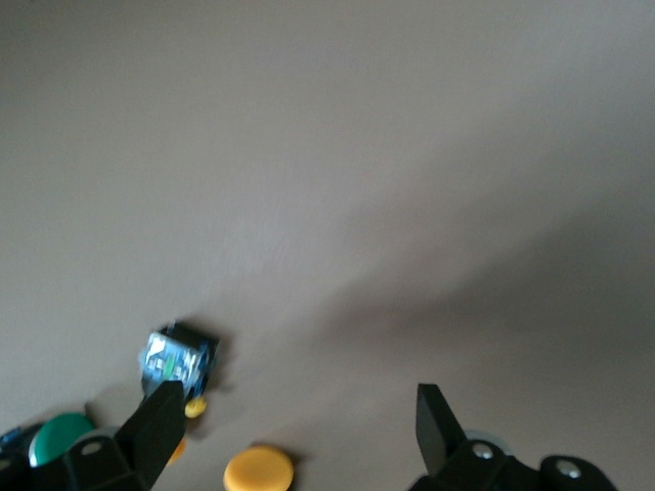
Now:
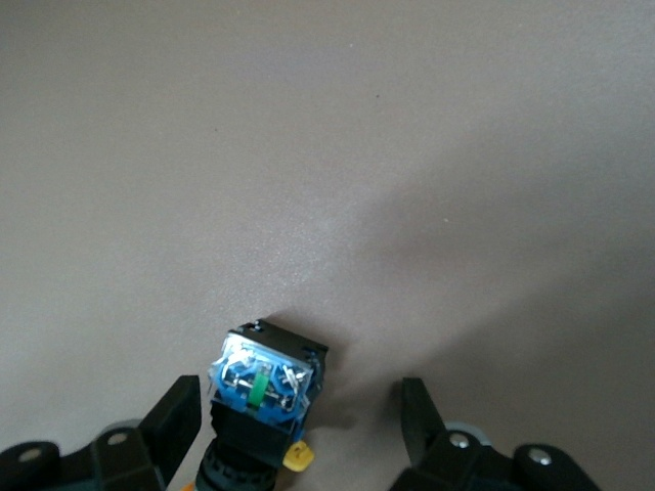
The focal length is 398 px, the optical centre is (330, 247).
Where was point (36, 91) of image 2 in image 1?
[9, 151]
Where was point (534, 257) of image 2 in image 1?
[342, 287]
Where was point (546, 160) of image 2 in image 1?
[350, 227]
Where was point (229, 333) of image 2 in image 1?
[152, 333]
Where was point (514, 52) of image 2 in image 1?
[333, 157]
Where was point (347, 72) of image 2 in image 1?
[230, 160]
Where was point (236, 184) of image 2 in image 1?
[159, 230]
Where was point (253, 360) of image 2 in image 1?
[165, 349]
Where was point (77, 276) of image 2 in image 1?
[48, 287]
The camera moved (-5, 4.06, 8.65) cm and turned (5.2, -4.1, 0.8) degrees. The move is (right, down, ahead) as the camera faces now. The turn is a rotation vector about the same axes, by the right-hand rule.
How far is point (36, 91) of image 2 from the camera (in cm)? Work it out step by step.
Match in image 1: (9, 151)
Lens distortion: small
With the camera's turn undone = (9, 151) rotated by (-5.2, 4.1, -0.8) degrees = (57, 196)
Disparity in y = 196 - 91 = 105 px
Pixels from centre = 196 - 247 = -51 px
Depth = (focal length × move down - pixels from centre × move ahead) / disparity = (398 × 4.06 - (-51) × 8.65) / 105 = (1615.88 - (-441.15)) / 105 = 2057.03 / 105 = 19.6 cm
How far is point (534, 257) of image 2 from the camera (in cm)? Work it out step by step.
Match in image 1: (342, 287)
Lens distortion: small
With the camera's turn undone = (342, 287) rotated by (-5.2, 4.1, -0.8) degrees = (372, 324)
Disparity in x = 372 - 534 = -162 px
Pixels from centre = 372 - 330 = 42 px
Depth = (focal length × move right - pixels from centre × move ahead) / disparity = (398 × (-5) - 42 × 8.65) / (-162) = (-1990 - 363.3) / (-162) = -2353.3 / (-162) = 14.5 cm
